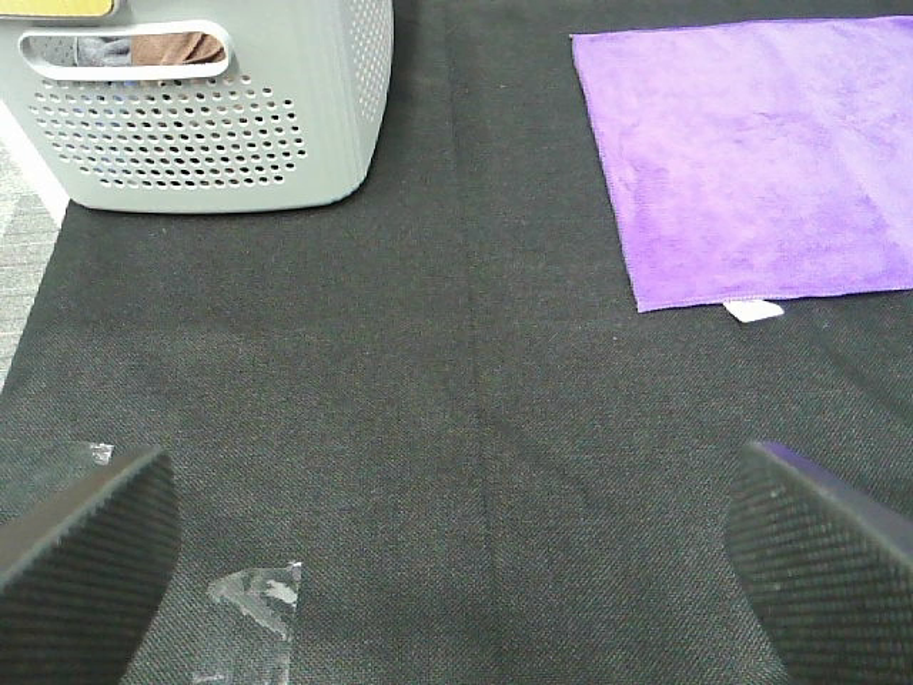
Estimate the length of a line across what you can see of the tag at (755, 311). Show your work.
Actual size ≈ 2.7 cm
Edges: (728, 311), (783, 311)
Size in the image = 783 − 728 = 55 px
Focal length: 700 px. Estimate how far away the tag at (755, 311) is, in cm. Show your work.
Distance from the camera = focal length × actual size ÷ size in the image = 700 × 2.7 ÷ 55 = 34.4 cm
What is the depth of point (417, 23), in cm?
54.7
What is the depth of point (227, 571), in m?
0.285
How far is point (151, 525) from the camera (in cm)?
11.0
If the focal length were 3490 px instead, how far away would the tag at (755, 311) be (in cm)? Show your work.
Distance from the camera = focal length × actual size ÷ size in the image = 3490 × 2.7 ÷ 55 = 171.3 cm
